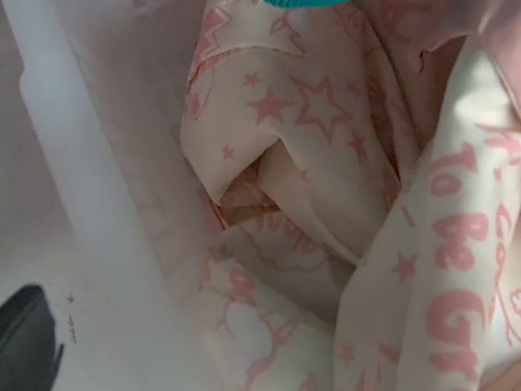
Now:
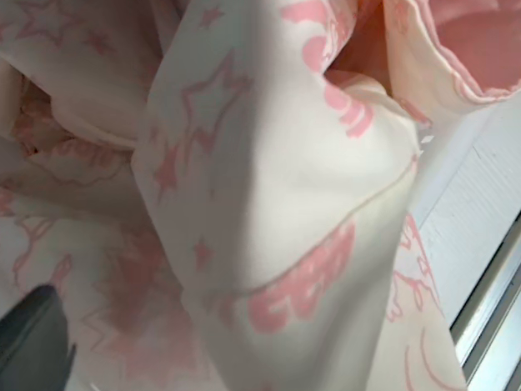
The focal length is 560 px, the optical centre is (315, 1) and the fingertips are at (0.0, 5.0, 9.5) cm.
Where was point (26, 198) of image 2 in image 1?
[266, 287]
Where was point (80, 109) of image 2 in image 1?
[323, 213]
